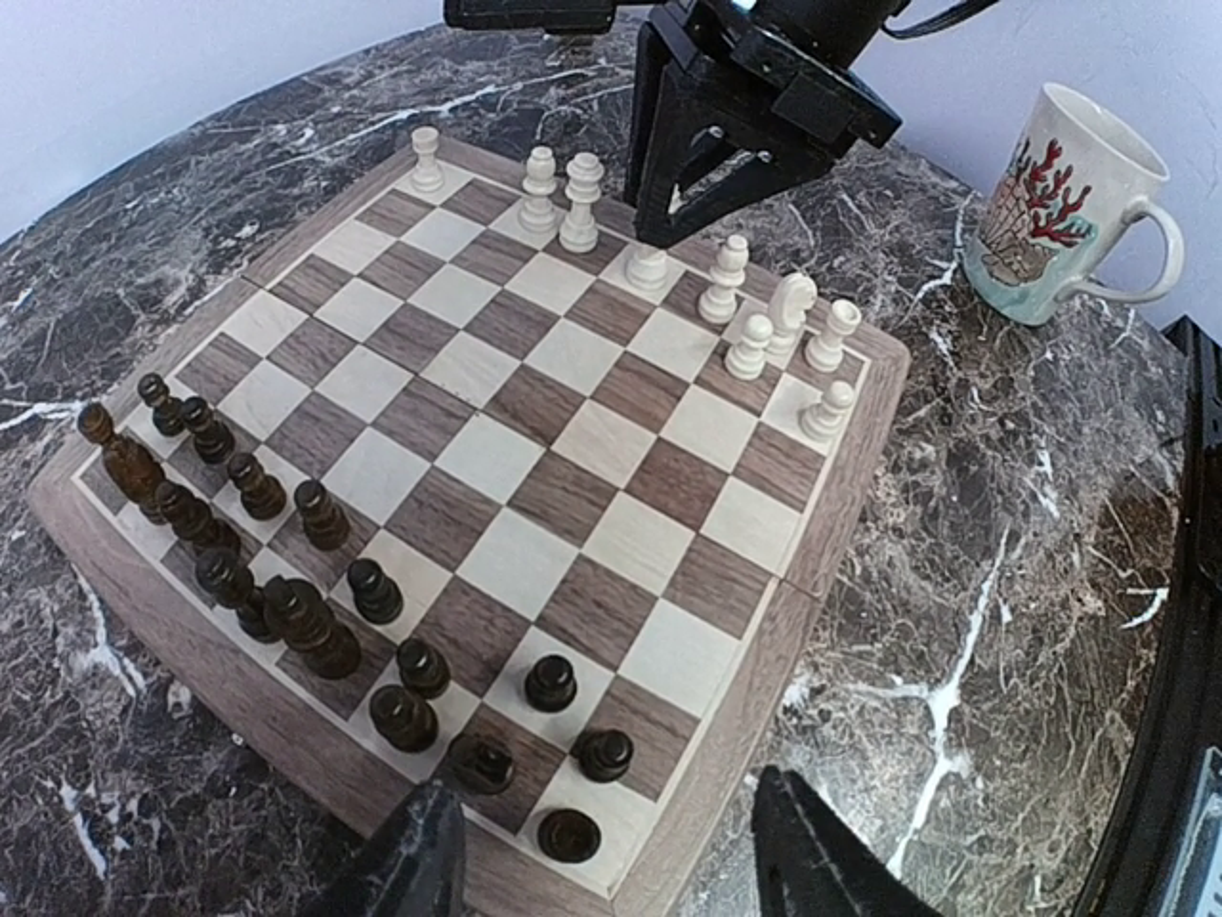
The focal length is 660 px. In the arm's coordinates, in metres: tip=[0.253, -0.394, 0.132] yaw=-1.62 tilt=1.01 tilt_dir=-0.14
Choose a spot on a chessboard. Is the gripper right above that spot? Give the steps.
Chessboard: at (527, 428)
Where the gripper would land: (565, 827)
Error right in the picture ≈ -0.016 m
Error up in the picture ≈ 0.138 m
Picture right, in the arm's axes = (cos(yaw), sin(yaw)) = (cos(-1.62), sin(-1.62)) = (-0.049, -0.999)
Picture up, in the arm's axes = (-sin(yaw), cos(yaw)) = (0.999, -0.049)
Move = error right × picture right + error up × picture up = -0.016 × (-0.049, -0.999) + 0.138 × (0.999, -0.049) = (0.139, 0.009) m
Goal = tip + move = (0.253, -0.394) + (0.139, 0.009) = (0.392, -0.385) m
Distance to move = √(0.139² + 0.009²) = 0.139 m
Lined up (within 0.02 m)? 0.139 ≥ 0.02, so no
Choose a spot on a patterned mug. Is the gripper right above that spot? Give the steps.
Patterned mug: at (1079, 180)
Where the gripper would land: (565, 827)
Error right in the picture ≈ 0.266 m
Error up in the picture ≈ 0.267 m
Picture right, in the arm's axes = (cos(yaw), sin(yaw)) = (cos(-1.62), sin(-1.62)) = (-0.049, -0.999)
Picture up, in the arm's axes = (-sin(yaw), cos(yaw)) = (0.999, -0.049)
Move = error right × picture right + error up × picture up = 0.266 × (-0.049, -0.999) + 0.267 × (0.999, -0.049) = (0.254, -0.279) m
Goal = tip + move = (0.253, -0.394) + (0.254, -0.279) = (0.507, -0.673) m
Distance to move = √(0.254² + (-0.279)²) = 0.377 m
Lined up (within 0.02 m)? 0.377 ≥ 0.02, so no
